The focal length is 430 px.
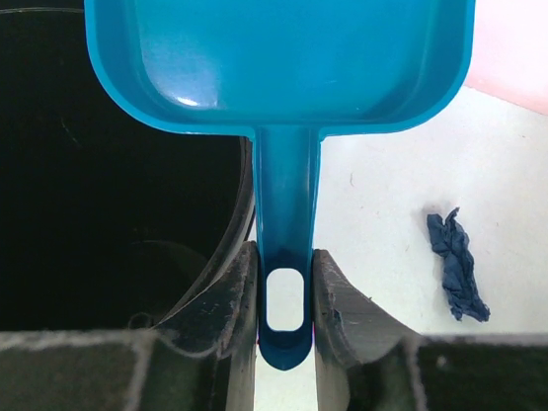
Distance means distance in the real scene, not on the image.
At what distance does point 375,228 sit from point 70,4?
0.354 meters

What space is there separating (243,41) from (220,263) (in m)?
0.080

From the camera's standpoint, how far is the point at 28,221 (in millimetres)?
341

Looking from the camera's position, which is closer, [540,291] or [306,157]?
[306,157]

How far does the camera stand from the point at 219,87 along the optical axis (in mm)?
142

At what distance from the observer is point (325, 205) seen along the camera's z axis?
19.35 inches

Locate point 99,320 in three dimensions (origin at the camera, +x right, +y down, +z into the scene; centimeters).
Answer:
(-15.9, 10.5, 39.2)

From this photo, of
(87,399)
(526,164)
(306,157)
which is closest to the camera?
(87,399)

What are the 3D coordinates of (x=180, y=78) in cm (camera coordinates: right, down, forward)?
(-3.1, -4.2, 14.1)

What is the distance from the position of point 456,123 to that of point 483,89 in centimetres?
8.1

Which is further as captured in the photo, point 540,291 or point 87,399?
point 540,291

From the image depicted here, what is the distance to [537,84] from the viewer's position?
0.547 m

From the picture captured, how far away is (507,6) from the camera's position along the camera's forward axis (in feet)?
1.618

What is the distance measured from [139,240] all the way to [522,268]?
0.410 m

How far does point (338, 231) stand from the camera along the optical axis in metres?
0.475

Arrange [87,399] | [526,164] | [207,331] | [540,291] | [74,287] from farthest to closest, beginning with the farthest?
[526,164] > [540,291] > [74,287] > [207,331] > [87,399]

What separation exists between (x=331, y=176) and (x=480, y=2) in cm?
28.1

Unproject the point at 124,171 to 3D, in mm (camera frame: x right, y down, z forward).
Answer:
(-122, -28, 356)

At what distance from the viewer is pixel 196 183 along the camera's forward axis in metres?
0.342

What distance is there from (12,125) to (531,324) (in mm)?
493

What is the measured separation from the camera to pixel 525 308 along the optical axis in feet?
1.406

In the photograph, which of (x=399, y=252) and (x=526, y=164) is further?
(x=526, y=164)

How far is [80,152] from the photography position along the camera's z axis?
0.335 metres
